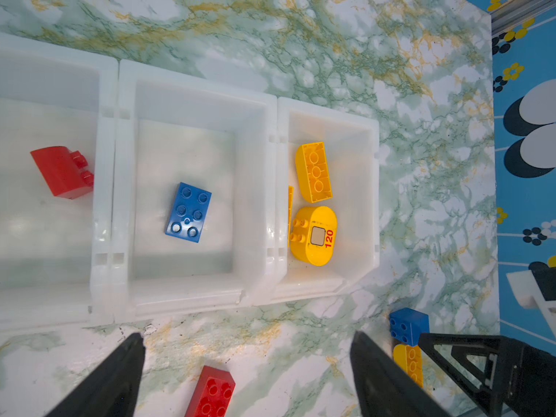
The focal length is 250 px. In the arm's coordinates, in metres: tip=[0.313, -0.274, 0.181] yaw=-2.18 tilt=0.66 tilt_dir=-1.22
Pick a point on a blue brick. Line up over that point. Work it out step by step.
Blue brick: at (188, 215)
Going straight down, the gripper lands at: (175, 269)
Offset right in the image ≈ 0.008 m
Offset up in the image ≈ 0.050 m
Image right, in the arm's axes = (cos(yaw), sin(yaw)) = (cos(-2.18), sin(-2.18)) = (-0.572, -0.820)
Image up, in the arm's axes = (-sin(yaw), cos(yaw)) = (0.820, -0.572)
Move = offset right × image right + offset up × image up = 0.008 × (-0.572, -0.820) + 0.050 × (0.820, -0.572) = (0.036, -0.035) m
Goal = tip + move = (0.313, -0.274) + (0.036, -0.035) = (0.349, -0.309) m
Distance to move = √(0.036² + (-0.035)²) = 0.050 m
Lined up to begin with (within 0.02 m)? 0.050 ≥ 0.02, so no
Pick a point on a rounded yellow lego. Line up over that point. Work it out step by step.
Rounded yellow lego: at (312, 237)
Going straight down, the gripper lands at: (175, 269)
Offset right in the image ≈ 0.140 m
Offset up in the image ≈ 0.027 m
Image right, in the arm's axes = (cos(yaw), sin(yaw)) = (cos(-2.18), sin(-2.18)) = (-0.572, -0.820)
Image up, in the arm's axes = (-sin(yaw), cos(yaw)) = (0.820, -0.572)
Move = offset right × image right + offset up × image up = 0.140 × (-0.572, -0.820) + 0.027 × (0.820, -0.572) = (-0.058, -0.130) m
Goal = tip + move = (0.313, -0.274) + (-0.058, -0.130) = (0.255, -0.404) m
Distance to move = √((-0.058)² + (-0.130)²) = 0.142 m
Lined up to begin with (within 0.02 m)? 0.142 ≥ 0.02, so no
